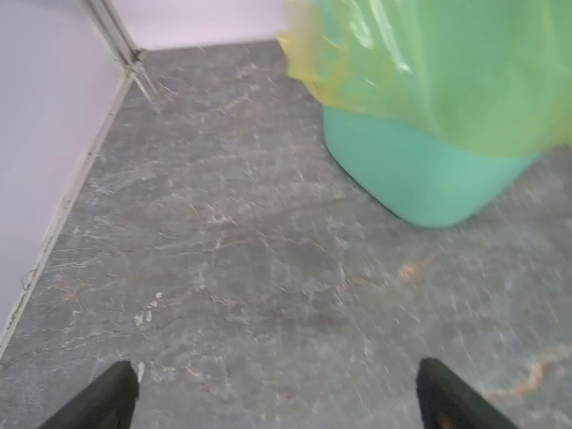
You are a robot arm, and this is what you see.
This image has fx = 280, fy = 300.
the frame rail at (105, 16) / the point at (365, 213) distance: 0.53m
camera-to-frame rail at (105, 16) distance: 0.47m
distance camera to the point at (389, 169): 0.25m
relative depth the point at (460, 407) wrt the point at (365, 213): -0.24m
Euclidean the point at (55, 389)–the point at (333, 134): 0.37m
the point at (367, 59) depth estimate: 0.17m
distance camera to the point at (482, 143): 0.17m
